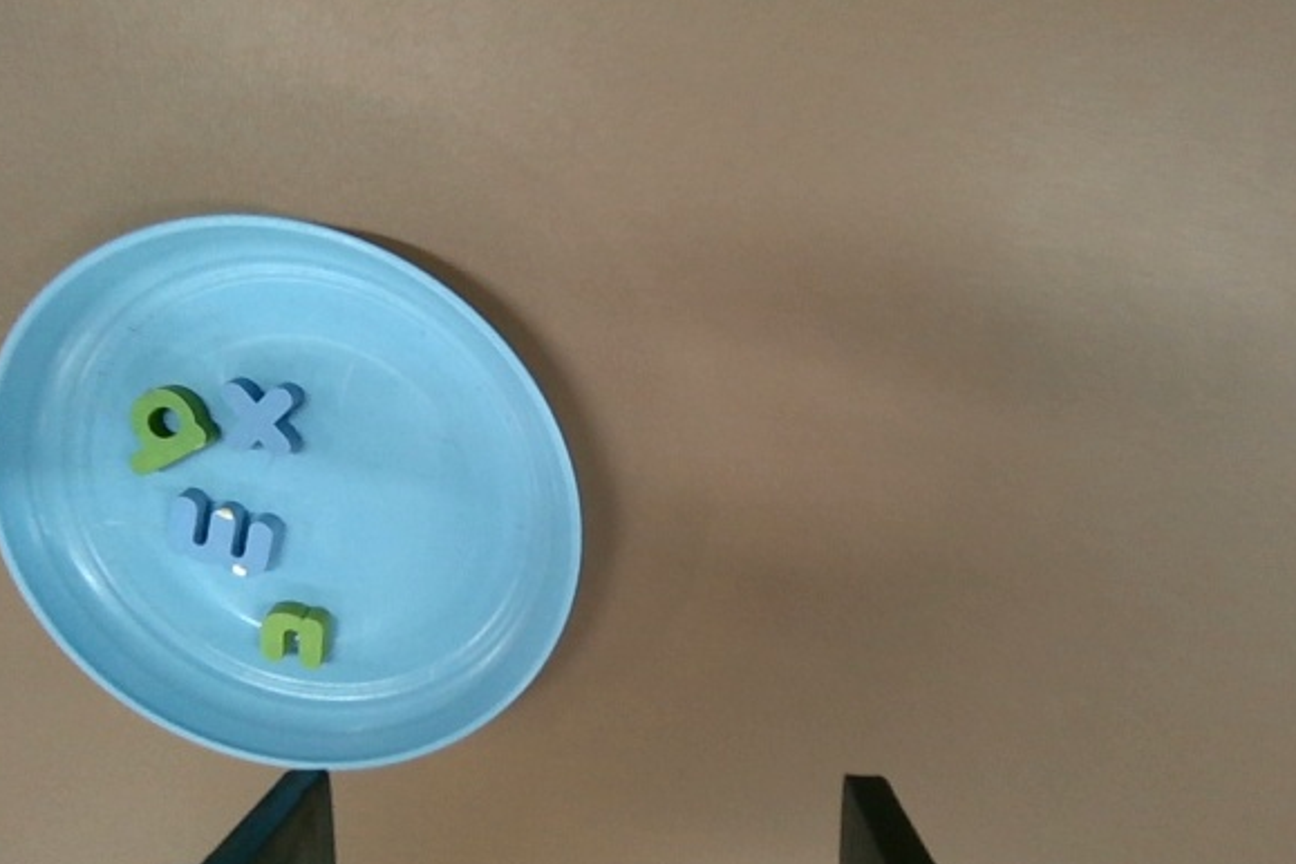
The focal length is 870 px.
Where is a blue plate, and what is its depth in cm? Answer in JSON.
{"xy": [417, 513], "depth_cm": 31.0}
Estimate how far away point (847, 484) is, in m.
0.307
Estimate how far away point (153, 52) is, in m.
0.260
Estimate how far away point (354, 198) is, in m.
0.275
